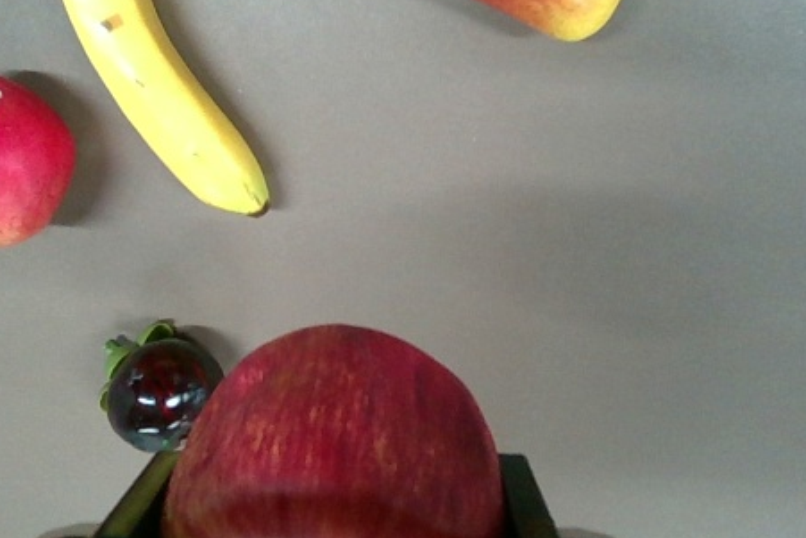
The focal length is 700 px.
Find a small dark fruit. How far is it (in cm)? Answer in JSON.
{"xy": [165, 376], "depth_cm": 35.0}
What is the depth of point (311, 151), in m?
0.345
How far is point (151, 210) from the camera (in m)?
0.362
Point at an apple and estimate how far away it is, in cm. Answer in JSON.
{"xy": [335, 506], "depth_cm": 11.4}
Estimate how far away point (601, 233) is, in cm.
34.9
